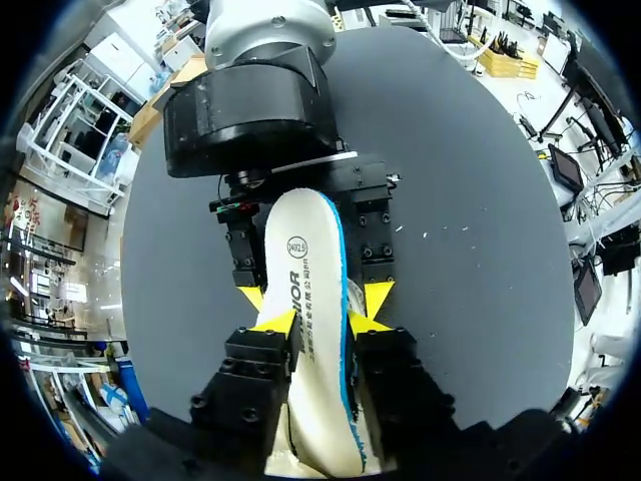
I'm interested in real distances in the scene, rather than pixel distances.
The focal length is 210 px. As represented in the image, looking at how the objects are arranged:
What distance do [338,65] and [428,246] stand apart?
279mm

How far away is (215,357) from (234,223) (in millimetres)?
152

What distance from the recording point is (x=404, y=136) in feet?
0.609

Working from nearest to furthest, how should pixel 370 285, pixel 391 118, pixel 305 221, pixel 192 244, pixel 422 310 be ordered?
pixel 305 221, pixel 370 285, pixel 422 310, pixel 391 118, pixel 192 244

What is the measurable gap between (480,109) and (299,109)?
25.7 centimetres

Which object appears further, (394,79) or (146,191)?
(146,191)

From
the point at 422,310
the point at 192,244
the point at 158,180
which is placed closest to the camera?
the point at 422,310

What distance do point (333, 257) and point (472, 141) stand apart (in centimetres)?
20.1

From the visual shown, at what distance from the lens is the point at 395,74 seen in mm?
210

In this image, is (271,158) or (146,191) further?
(146,191)

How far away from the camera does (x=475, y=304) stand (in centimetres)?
13.6

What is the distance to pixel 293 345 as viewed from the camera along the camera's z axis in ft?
0.291

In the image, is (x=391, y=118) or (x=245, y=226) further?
(x=391, y=118)

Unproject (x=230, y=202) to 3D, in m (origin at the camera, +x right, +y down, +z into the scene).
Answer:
(-0.066, -0.023, 0.141)

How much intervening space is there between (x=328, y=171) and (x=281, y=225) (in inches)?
1.46

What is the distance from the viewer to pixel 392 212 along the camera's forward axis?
172 millimetres

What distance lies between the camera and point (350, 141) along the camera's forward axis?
7.83 inches

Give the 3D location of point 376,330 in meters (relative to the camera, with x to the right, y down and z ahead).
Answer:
(0.024, 0.043, 0.087)

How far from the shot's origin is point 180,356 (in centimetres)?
19.2

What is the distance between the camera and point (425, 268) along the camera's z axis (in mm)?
155

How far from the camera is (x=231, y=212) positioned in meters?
0.143

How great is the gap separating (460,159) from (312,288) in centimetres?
18.3

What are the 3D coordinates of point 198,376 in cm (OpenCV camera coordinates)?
(-14.9, 16.9, 17.9)
